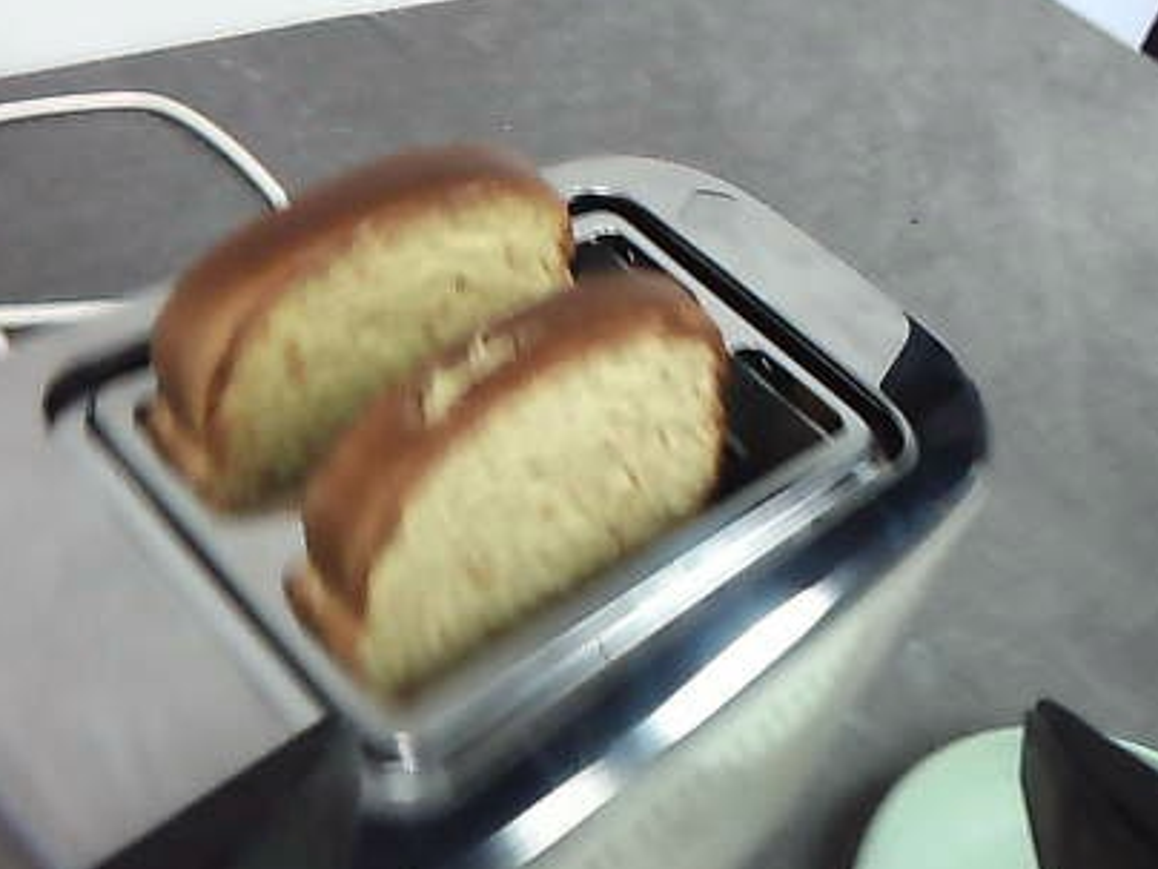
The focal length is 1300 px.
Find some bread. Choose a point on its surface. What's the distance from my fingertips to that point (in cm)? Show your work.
Where the fingertips would meet: pixel (705, 744), depth ~ 12.3 cm
Bread: pixel (319, 302), depth ~ 26.3 cm
Ahead = object depth - fingertip depth = 26.3 - 12.3 = 14.0 cm
Right of the fingertips ~ -7.7 cm
Down from the fingertips ~ -5.6 cm
Straight-line distance = sqrt(ahead**2 + right**2 + down**2) = sqrt(14.0**2 + (-7.7)**2 + (-5.6)**2) = 16.9 cm
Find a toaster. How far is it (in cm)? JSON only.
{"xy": [84, 643], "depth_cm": 23.0}
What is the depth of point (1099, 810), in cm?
10.0
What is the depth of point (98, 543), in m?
0.244
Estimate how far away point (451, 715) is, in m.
0.238
